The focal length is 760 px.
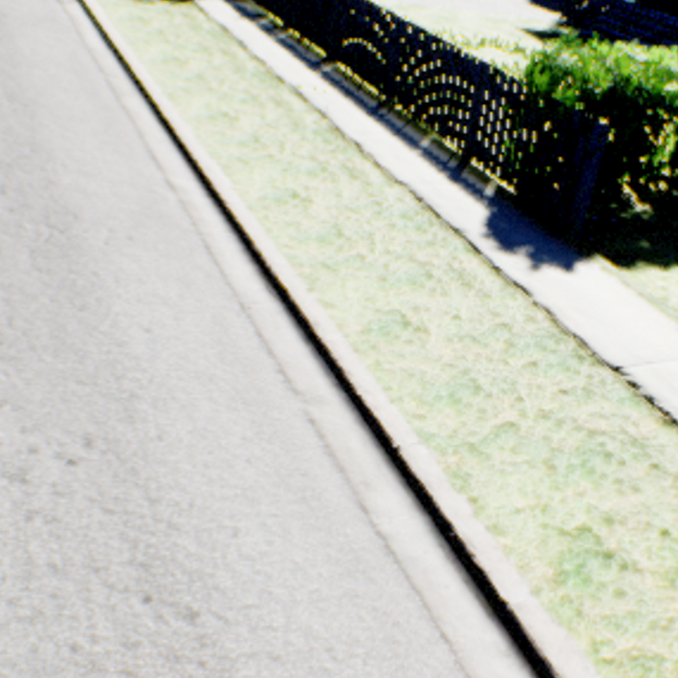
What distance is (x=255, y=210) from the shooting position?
7835 mm

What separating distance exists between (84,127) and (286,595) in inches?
289

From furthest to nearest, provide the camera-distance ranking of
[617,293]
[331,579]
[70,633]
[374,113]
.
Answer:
[374,113] > [617,293] > [331,579] > [70,633]

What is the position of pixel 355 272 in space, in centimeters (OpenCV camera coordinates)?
(20, -57, 688)

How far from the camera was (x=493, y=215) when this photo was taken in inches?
335

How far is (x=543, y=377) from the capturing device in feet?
18.5

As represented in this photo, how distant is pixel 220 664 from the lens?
353cm

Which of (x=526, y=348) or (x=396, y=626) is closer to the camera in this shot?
(x=396, y=626)

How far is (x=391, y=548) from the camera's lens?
13.8ft

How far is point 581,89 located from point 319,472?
18.0 ft

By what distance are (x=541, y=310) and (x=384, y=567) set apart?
3322 mm

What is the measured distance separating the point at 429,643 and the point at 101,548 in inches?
68.6

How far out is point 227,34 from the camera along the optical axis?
14.6 metres

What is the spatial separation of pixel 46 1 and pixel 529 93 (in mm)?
10359

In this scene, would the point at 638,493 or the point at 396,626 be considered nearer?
the point at 396,626

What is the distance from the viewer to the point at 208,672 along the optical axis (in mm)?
3497

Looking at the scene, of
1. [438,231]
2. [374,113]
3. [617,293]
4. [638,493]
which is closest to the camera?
[638,493]

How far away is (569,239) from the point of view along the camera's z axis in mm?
8121

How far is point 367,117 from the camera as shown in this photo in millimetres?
11220

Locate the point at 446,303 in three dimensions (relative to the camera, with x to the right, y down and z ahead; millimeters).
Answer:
(957, -296, 6542)

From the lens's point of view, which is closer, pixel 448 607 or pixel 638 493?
pixel 448 607

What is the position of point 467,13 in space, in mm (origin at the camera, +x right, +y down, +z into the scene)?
(3875, -9370, 22415)

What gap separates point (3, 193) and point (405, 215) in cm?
374
